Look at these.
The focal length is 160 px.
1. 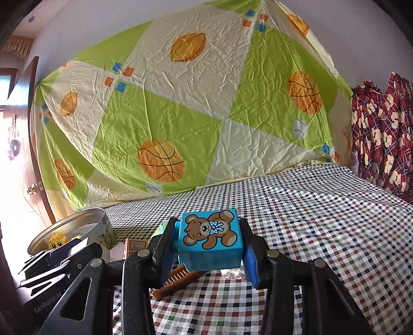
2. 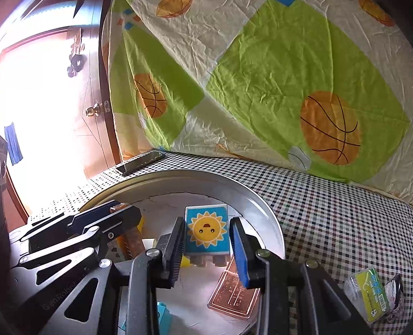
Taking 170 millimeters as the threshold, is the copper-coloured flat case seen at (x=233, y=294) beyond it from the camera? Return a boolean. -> False
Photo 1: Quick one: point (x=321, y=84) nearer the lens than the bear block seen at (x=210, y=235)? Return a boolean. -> False
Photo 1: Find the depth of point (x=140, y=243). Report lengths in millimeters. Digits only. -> 233
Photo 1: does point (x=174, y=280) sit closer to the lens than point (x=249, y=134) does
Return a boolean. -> True
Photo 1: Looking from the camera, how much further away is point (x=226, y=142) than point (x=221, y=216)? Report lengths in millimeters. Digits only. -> 410
